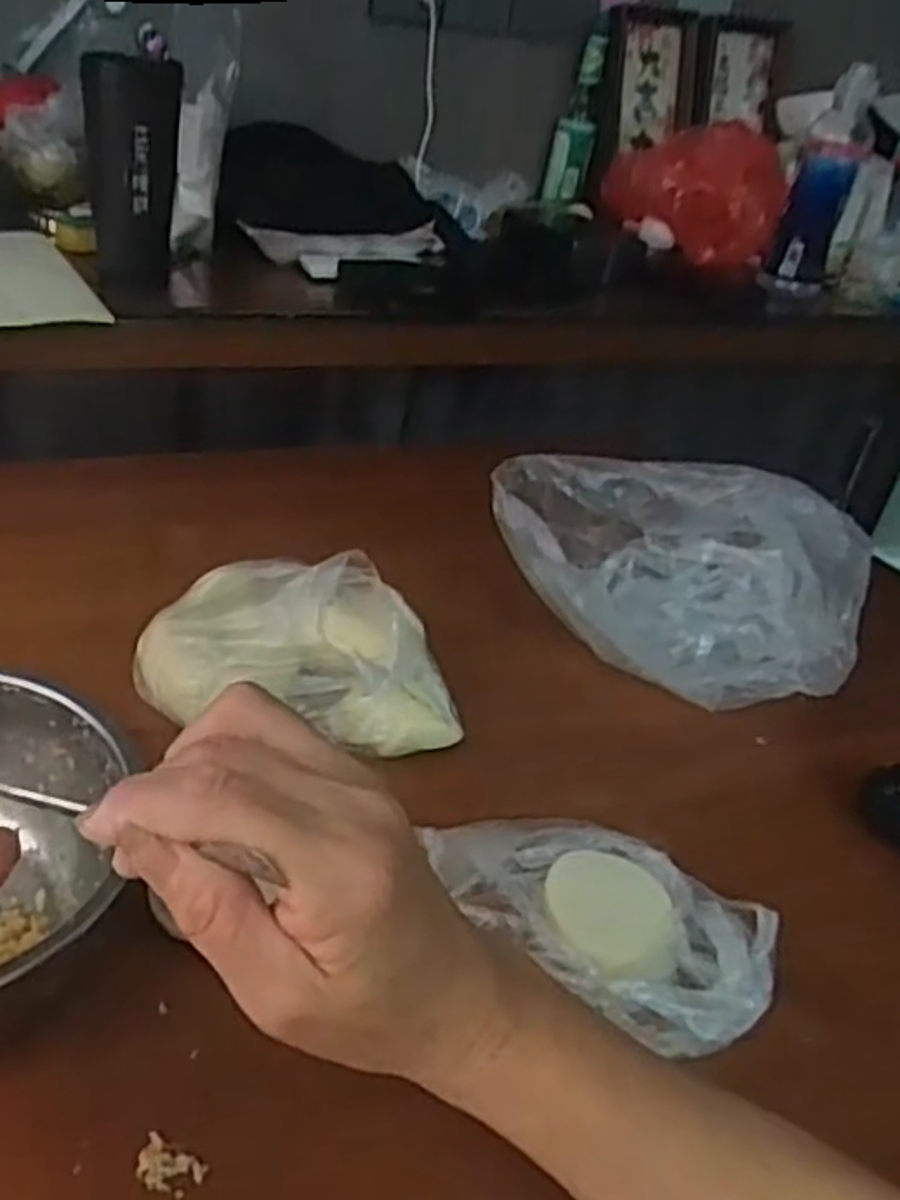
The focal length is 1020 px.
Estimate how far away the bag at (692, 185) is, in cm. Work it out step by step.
Edges: (599, 195), (786, 195)
Actual size ≈ 22.1 cm
Apparent size = 786 - 599 = 187 px
Depth = focal length * actual size / apparent size = 1020 * 22.1 / 187 = 120.5 cm
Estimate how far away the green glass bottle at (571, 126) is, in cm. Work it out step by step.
Edges: (599, 27), (559, 203)
Actual size ≈ 22.4 cm
Apparent size = sqrt((599 - 559)^2 + (203 - 27)^2) = 180 px
Depth = focal length * actual size / apparent size = 1020 * 22.4 / 180 = 126.9 cm
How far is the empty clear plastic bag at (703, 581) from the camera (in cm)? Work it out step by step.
Edges: (494, 523), (870, 545)
Actual size ≈ 23.9 cm
Apparent size = sqrt((870 - 494)^2 + (545 - 523)^2) = 377 px
Depth = focal length * actual size / apparent size = 1020 * 23.9 / 377 = 64.7 cm
